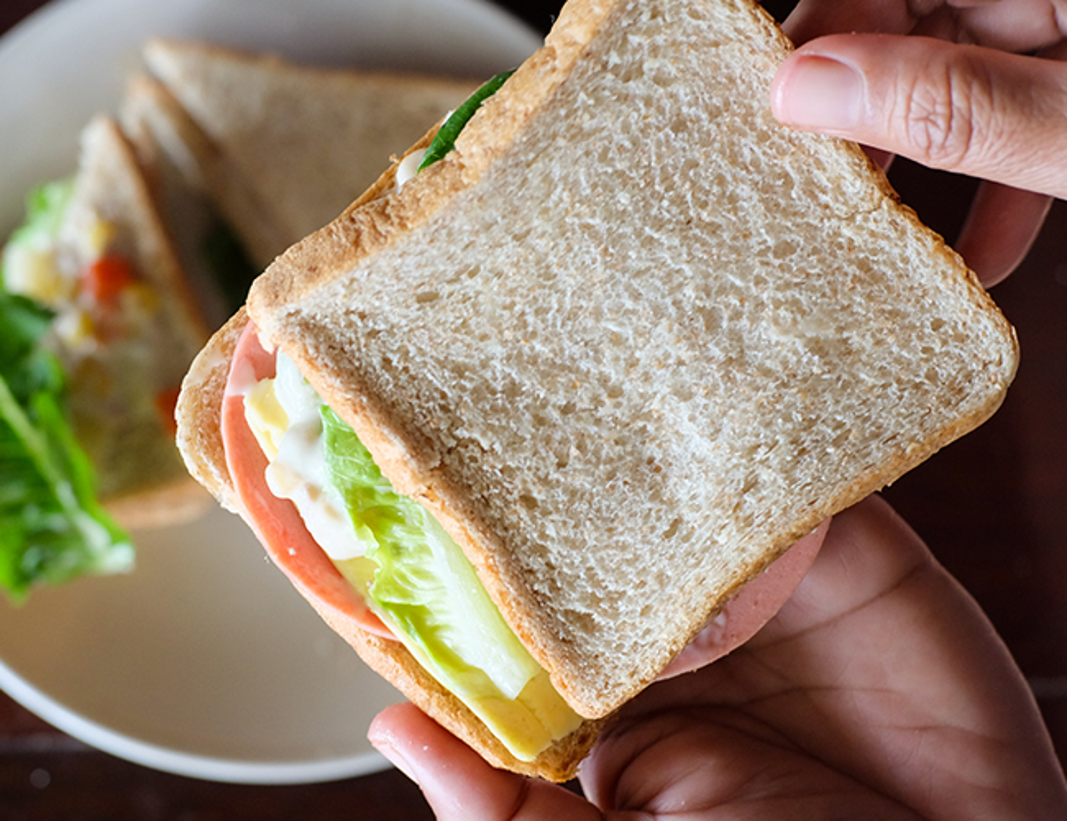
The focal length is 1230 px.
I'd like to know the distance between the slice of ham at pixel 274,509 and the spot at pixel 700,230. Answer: 9.9 cm
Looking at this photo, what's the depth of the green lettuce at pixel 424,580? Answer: 23.9 cm
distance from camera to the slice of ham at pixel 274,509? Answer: 24.5 cm
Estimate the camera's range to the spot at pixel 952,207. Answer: 32.6 cm
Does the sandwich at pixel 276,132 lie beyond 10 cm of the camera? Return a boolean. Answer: true
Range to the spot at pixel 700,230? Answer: 22.3 cm
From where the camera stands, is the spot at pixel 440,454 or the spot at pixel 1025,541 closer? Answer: the spot at pixel 440,454
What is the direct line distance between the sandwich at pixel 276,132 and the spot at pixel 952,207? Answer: 18.5 cm
